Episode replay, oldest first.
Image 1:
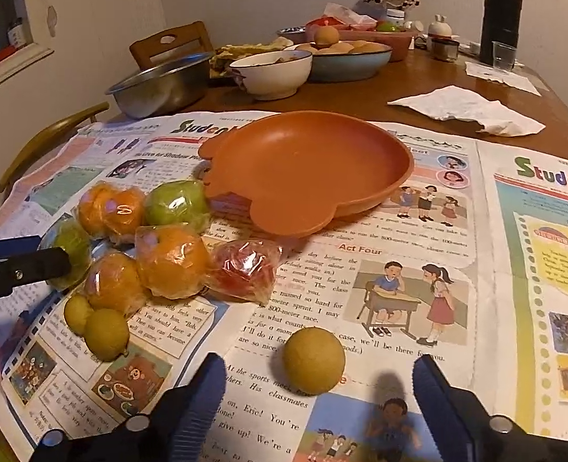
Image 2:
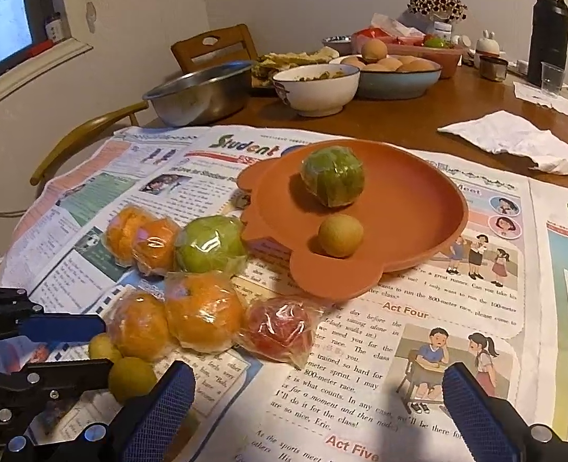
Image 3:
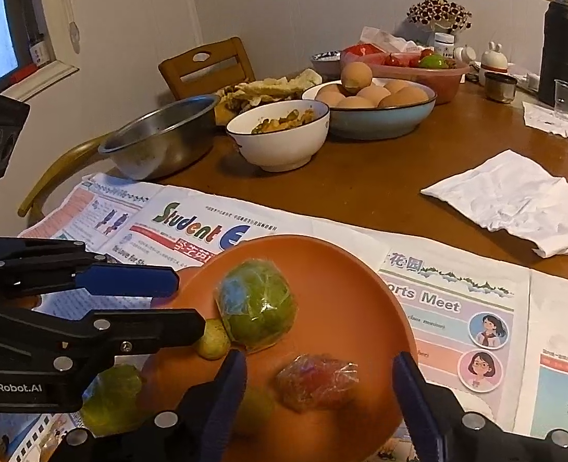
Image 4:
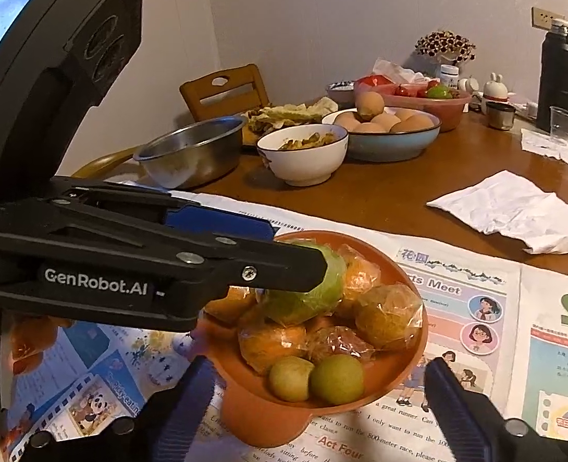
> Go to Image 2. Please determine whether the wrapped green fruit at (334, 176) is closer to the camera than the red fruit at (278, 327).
No.
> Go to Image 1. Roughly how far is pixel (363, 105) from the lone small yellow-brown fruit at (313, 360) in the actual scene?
34.3 cm.
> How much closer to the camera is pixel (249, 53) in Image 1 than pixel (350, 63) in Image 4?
55.6 cm.
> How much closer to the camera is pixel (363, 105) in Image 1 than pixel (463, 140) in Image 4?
11.8 cm.
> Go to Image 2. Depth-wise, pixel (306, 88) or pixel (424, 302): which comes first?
Pixel (424, 302).
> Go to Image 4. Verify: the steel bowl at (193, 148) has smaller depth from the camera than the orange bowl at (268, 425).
No.
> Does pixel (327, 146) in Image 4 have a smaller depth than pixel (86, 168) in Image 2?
Yes.
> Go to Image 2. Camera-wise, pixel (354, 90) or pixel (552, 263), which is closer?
Pixel (552, 263).
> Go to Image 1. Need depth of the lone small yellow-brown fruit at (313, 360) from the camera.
11.3 cm.
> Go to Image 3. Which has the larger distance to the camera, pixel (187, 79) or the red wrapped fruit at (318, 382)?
Pixel (187, 79).
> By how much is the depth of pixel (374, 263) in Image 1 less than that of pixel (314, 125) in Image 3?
13.6 cm.
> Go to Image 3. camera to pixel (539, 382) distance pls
11.9 cm.
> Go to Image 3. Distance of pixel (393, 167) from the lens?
32.2 cm.
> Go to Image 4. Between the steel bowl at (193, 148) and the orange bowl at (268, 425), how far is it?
36.2 cm.
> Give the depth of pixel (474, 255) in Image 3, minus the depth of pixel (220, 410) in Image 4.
3.9 cm.
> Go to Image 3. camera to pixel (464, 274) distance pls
19.1 cm.
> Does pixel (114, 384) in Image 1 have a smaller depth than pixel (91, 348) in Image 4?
Yes.
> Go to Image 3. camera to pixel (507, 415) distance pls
11.3 cm.
